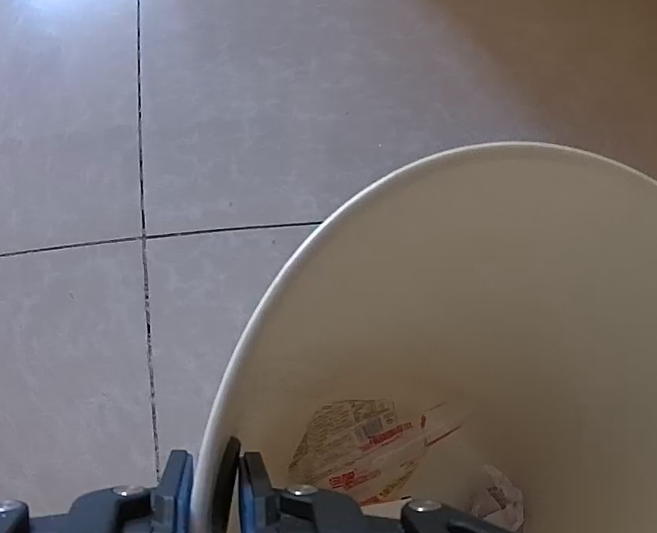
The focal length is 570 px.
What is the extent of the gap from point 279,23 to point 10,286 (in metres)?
0.395

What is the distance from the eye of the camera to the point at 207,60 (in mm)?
548

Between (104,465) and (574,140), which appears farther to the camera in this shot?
(574,140)

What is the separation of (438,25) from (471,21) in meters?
0.052

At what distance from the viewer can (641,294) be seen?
0.196 metres

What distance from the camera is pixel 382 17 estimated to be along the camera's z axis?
2.024 ft

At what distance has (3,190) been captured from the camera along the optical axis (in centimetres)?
45.1

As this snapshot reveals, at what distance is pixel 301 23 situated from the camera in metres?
0.591

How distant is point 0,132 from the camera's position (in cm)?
47.7

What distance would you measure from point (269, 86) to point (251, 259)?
193 millimetres

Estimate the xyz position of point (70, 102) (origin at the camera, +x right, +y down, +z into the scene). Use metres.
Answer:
(-0.246, -0.169, 0.502)

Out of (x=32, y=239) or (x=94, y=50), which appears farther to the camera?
(x=94, y=50)

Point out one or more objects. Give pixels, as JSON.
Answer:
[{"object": "white bin", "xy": [565, 307]}, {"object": "printed wrapper", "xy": [364, 447]}]

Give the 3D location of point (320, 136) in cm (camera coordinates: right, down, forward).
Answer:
(-0.5, -12.2, 52.3)

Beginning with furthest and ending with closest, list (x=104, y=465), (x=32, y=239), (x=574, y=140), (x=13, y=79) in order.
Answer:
(x=574, y=140)
(x=13, y=79)
(x=32, y=239)
(x=104, y=465)

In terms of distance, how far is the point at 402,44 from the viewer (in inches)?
23.64

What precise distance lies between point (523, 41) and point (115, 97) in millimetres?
489

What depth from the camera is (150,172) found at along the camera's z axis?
1.574 feet
